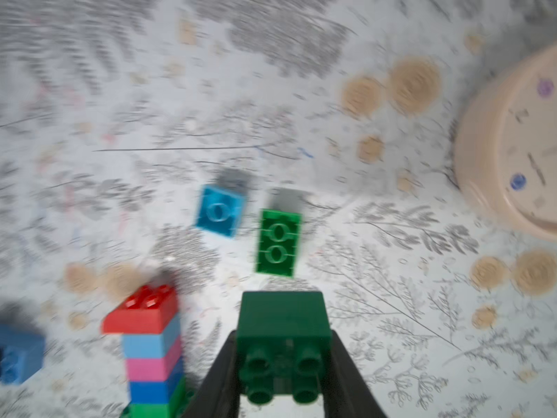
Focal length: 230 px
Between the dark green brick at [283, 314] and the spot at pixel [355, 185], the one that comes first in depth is the dark green brick at [283, 314].
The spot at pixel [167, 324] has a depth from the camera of 19 centimeters.
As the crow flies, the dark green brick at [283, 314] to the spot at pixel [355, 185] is 14 centimeters.
